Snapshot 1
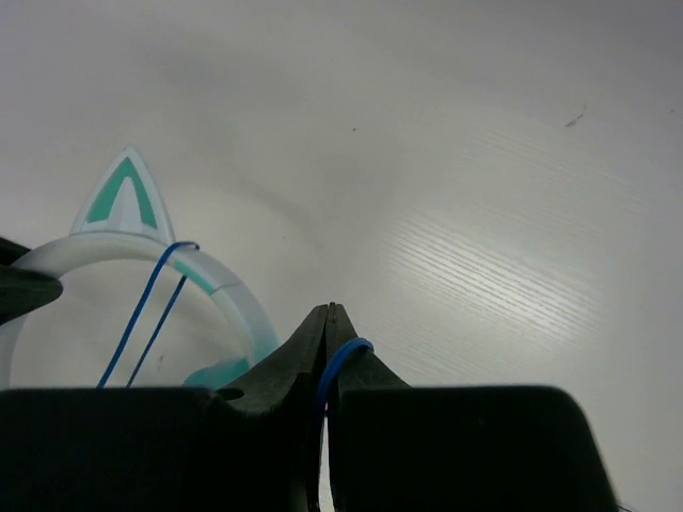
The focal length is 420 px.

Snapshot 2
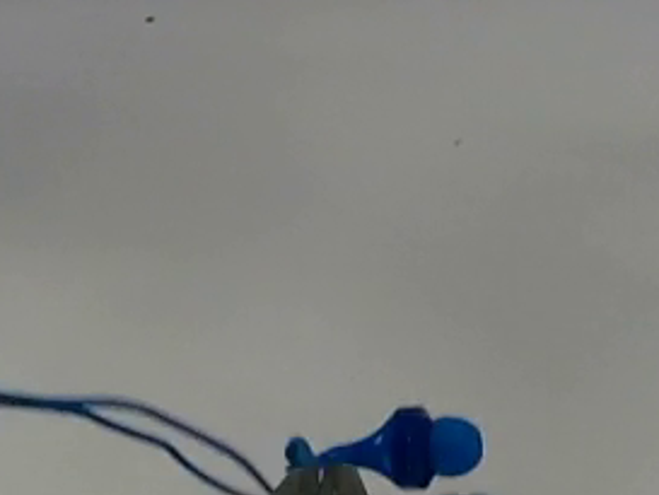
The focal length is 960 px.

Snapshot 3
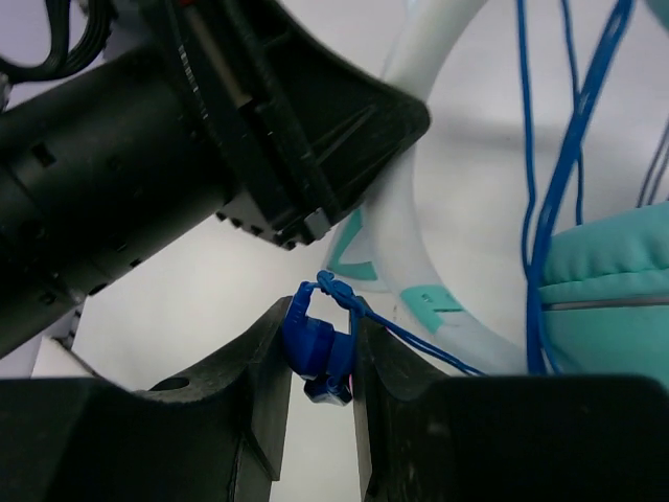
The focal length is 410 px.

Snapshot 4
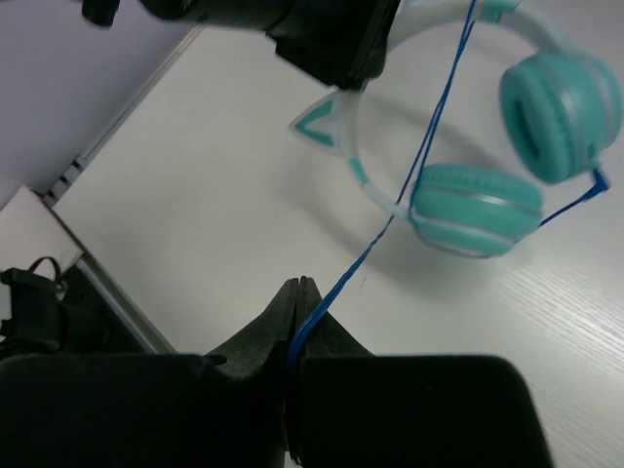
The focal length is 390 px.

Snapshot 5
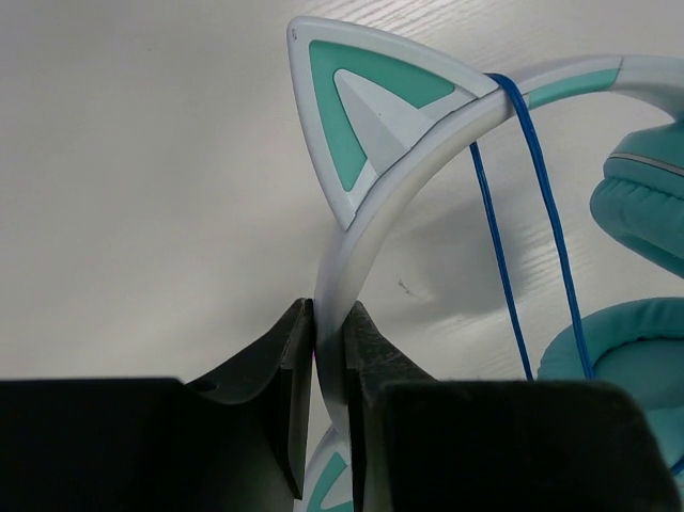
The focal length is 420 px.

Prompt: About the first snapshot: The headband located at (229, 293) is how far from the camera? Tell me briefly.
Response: It's 19.1 cm away.

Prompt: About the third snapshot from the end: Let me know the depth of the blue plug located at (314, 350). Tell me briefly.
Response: That's 12.1 cm.

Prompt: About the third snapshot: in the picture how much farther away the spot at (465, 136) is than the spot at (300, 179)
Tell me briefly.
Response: 14.9 cm.

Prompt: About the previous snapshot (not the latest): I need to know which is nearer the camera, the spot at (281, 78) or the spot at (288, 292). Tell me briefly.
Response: That would be the spot at (288, 292).

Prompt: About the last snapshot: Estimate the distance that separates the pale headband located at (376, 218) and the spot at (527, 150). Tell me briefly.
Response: ~17.9 cm

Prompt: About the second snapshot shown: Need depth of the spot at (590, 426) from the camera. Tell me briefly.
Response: 31.8 cm or so.

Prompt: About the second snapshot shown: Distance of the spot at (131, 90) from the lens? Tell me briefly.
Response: The camera is 50.6 cm from the spot at (131, 90).

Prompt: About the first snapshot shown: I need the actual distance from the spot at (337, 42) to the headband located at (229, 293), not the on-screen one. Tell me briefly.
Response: Somewhere around 26.9 cm.

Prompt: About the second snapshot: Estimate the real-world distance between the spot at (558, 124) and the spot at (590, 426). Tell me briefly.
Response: Close to 12.7 cm.

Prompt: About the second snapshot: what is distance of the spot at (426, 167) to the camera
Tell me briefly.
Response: It's roughly 40.1 cm from the lens.

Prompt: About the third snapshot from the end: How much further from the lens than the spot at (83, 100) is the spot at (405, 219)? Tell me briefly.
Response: It's 6.7 cm deeper.

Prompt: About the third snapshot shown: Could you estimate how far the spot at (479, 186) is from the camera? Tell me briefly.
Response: The depth is 27.2 cm.

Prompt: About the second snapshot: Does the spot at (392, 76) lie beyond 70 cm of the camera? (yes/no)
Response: no

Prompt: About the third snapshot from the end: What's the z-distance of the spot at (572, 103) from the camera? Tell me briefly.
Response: It's roughly 24.7 cm from the lens.

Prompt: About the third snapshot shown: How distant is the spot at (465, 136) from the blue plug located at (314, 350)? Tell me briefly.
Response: My estimate is 21.7 cm.

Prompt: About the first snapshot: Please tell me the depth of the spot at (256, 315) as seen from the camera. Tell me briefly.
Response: It's about 19.9 cm away.

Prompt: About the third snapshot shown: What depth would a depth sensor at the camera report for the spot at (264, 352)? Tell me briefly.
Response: That's 9.3 cm.

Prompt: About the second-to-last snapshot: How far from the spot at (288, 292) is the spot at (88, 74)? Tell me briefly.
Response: About 59.4 cm, straight-line.

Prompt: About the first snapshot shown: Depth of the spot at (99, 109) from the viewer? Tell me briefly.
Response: 35.9 cm.

